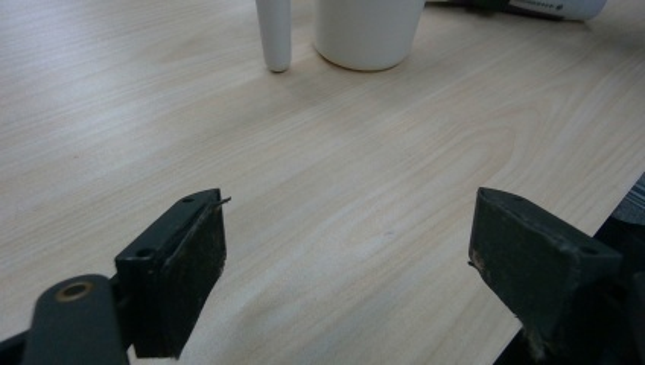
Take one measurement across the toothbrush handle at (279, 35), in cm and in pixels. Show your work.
True size ≈ 1.6 cm
Opposite edges: (262, 35), (289, 35)
Apparent size = 289 − 262 = 27 px
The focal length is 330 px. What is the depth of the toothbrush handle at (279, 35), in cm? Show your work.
Depth = focal length × true size / apparent size = 330 × 1.6 / 27 = 19.6 cm
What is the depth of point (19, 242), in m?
0.13
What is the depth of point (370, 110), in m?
0.20
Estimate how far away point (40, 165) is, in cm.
15.2
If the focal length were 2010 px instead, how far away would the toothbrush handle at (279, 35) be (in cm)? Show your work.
Depth = focal length × true size / apparent size = 2010 × 1.6 / 27 = 119.1 cm
